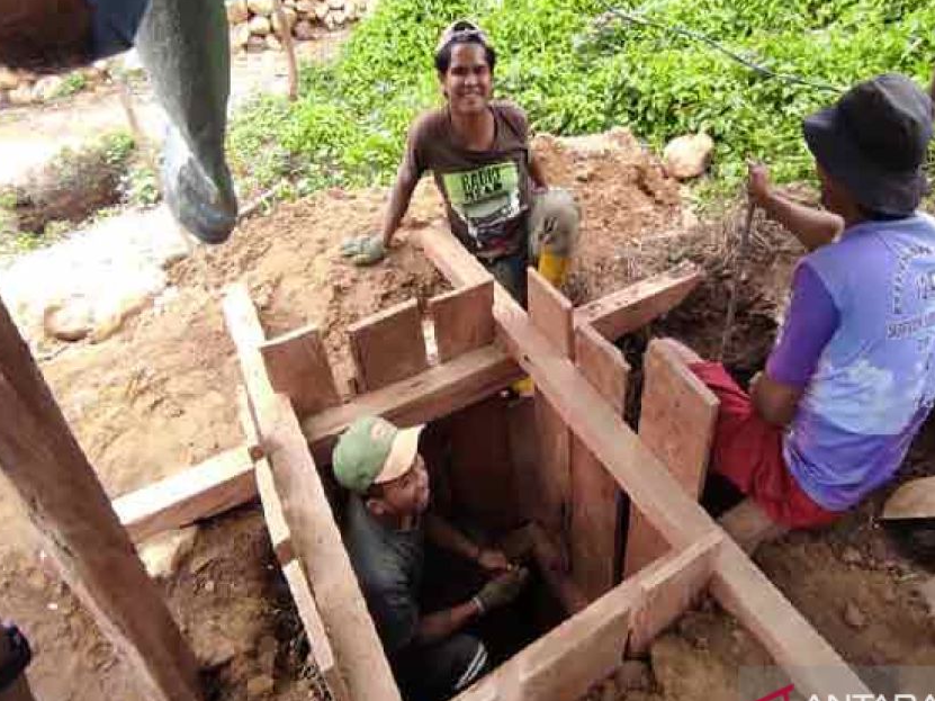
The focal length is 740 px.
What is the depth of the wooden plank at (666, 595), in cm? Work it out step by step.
Opposite edges: (629, 626), (715, 542)
True size ≈ 29.4 cm
Size in the image = √((715 - 629)² + (626 - 542)²) = 120 px
Depth = focal length × true size / size in the image = 740 × 29.4 / 120 = 181.3 cm
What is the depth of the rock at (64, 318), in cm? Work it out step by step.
Opposite edges: (42, 320), (93, 320)
True size ≈ 29.3 cm
Size in the image = 93 - 42 = 51 px
Depth = focal length × true size / size in the image = 740 × 29.3 / 51 = 425.1 cm
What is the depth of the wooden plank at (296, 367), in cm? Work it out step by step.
Opposite edges: (287, 332), (313, 415)
True size ≈ 26.5 cm
Size in the image = √((313 - 287)² + (415 - 332)²) = 87 px
Depth = focal length × true size / size in the image = 740 × 26.5 / 87 = 225.4 cm
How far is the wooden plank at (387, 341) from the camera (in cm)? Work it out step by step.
Opposite edges: (420, 302), (358, 393)
True size ≈ 35.6 cm
Size in the image = √((420 - 358)² + (393 - 302)²) = 110 px
Depth = focal length × true size / size in the image = 740 × 35.6 / 110 = 239.5 cm
